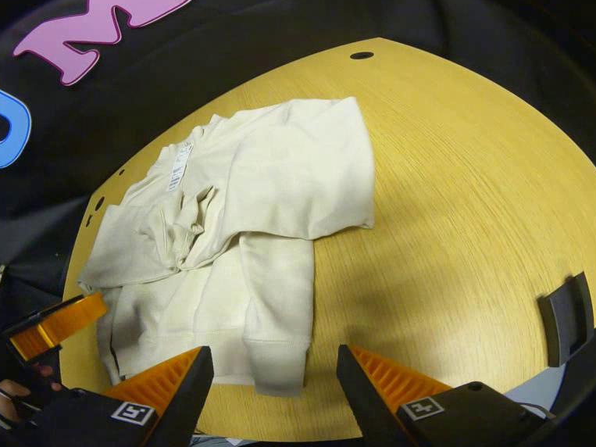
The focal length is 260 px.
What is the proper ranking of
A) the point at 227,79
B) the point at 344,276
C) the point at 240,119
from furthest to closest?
the point at 227,79 → the point at 240,119 → the point at 344,276

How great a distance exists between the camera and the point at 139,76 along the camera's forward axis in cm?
40.0

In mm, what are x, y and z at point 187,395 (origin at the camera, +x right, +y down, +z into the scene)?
(-45, 84, 76)

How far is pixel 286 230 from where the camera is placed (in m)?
0.216

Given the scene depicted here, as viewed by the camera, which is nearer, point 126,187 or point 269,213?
point 269,213

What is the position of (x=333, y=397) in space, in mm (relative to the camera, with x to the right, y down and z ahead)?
(32, 150, 148)

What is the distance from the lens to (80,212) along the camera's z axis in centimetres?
68.7

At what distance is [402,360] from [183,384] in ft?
0.488

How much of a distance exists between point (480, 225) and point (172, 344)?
329 millimetres

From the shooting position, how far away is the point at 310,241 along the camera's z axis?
0.740 ft

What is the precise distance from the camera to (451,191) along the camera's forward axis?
201 mm

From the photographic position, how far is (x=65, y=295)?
1.441 feet

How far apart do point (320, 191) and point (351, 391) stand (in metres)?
0.197

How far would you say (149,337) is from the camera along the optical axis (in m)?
0.237

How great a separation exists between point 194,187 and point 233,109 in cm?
24.7

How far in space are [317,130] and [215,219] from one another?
18.1 cm

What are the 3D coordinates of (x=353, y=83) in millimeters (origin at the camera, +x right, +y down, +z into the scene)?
(103, -277, 366)

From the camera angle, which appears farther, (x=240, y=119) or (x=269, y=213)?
(x=240, y=119)

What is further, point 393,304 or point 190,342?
point 190,342

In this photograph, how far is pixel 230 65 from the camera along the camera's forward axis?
1.588 ft

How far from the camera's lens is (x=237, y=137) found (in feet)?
1.272

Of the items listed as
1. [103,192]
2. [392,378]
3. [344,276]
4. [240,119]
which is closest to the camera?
[392,378]

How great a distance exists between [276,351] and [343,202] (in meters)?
0.155
